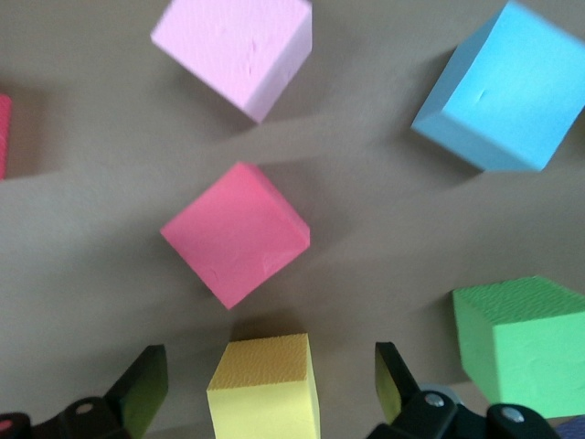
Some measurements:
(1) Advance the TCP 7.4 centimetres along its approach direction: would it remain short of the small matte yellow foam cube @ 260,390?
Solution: no
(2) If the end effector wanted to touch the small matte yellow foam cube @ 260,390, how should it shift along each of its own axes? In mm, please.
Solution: left by 9 millimetres, down by 44 millimetres, forward by 37 millimetres
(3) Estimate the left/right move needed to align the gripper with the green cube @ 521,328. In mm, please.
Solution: right by 135 millimetres
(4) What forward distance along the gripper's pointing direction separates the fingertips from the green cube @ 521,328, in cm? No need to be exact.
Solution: ~3 centimetres
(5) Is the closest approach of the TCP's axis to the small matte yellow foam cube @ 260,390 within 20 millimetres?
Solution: no
